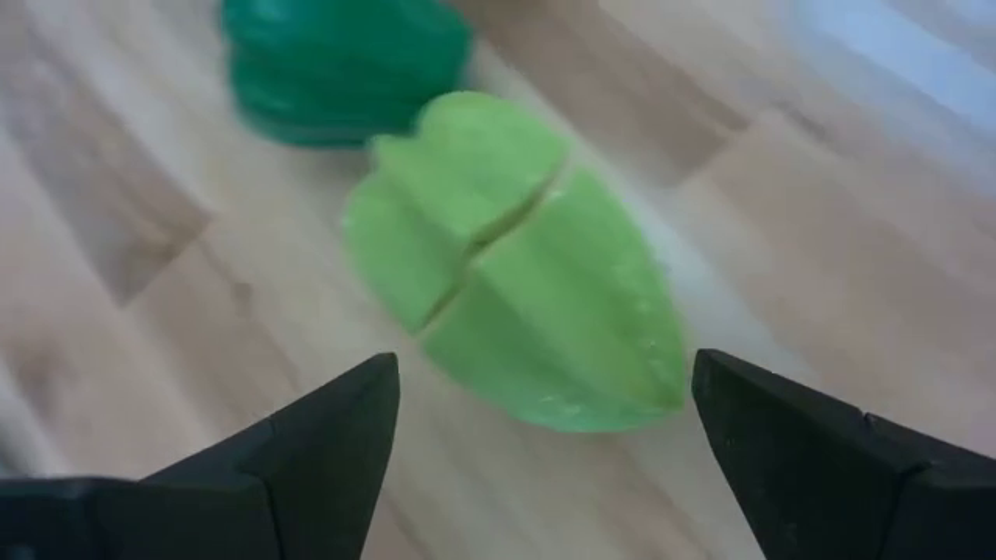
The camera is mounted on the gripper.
A robot computes the horizontal offset from the dark green pepper at x=340, y=63 to the light green ridged fruit at x=506, y=265 in image pixels, with x increasing rightward. Is that offset positive or negative? Answer in JSON.
Answer:
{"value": "positive"}
Supposing the image were spun a quarter turn four times, would the dark green pepper at x=340, y=63 lie to the left or right of the light green ridged fruit at x=506, y=265? Answer in JSON.
Answer:
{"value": "left"}
If you convert top-origin pixel y to y-up coordinates using y' = height - y, which has the smaller y', the light green ridged fruit at x=506, y=265 or the dark green pepper at x=340, y=63? Answer in JSON.
Answer:
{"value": "the light green ridged fruit"}
